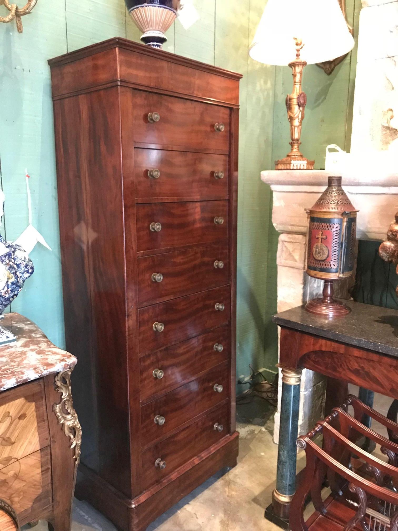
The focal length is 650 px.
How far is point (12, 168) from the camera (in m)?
2.493
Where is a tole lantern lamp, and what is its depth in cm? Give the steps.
Position in the image: (331, 246)
Edges: (328, 317), (334, 177)
Apparent size = √((334 − 328)² + (317 − 177)²) = 140 px
Physical size ≈ 52.5 cm
Distance = focal length × physical size ÷ apparent size = 650 × 52.5 ÷ 140 = 243.8 cm
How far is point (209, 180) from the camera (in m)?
2.644
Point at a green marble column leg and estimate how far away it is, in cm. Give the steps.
Position in the image: (287, 444)
Edges: (282, 518), (292, 370)
Apparent size = √((292 − 282)² + (518 − 370)²) = 148 px
Physical size ≈ 57.2 cm
Distance = focal length × physical size ÷ apparent size = 650 × 57.2 ÷ 148 = 251.2 cm
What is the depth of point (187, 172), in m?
2.535
